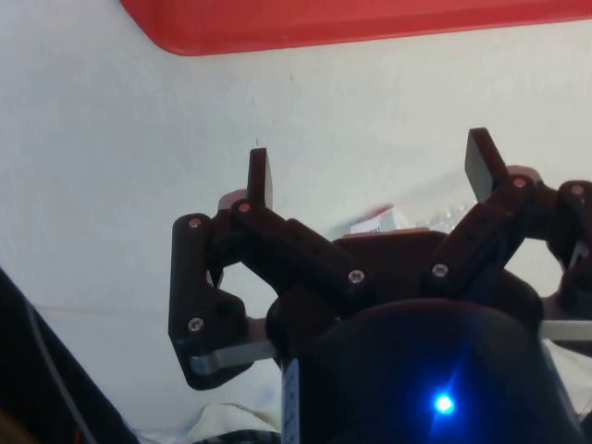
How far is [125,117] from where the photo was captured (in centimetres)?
45.1

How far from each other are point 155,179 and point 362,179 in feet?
0.618

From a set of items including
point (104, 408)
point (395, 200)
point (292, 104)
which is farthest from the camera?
point (104, 408)

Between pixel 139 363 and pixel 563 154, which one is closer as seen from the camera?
pixel 563 154

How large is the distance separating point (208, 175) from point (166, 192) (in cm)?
4.5

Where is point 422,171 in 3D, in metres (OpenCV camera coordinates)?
(0.115, -0.056, 0.524)

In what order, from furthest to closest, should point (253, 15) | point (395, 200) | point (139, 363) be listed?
point (139, 363) → point (395, 200) → point (253, 15)

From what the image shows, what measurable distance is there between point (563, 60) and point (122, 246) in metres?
0.431

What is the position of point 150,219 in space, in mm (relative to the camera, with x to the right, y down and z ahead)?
(-142, -12, 543)

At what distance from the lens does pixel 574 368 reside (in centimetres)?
85.0

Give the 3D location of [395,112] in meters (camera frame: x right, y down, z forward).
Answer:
(0.081, -0.100, 0.470)

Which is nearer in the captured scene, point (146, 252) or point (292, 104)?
point (292, 104)

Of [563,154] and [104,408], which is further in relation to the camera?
[104,408]

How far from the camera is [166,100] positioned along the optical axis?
442mm

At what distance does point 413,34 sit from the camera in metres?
0.408

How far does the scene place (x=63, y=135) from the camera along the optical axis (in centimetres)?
46.0

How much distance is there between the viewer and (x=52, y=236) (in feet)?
1.808

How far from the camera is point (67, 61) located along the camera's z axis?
41.0 cm

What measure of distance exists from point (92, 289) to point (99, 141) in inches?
8.47

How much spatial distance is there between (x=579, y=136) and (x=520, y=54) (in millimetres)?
118

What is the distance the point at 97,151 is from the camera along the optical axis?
47.5 centimetres

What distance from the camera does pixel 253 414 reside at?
893mm

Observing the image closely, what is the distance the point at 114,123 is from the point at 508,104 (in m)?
0.325
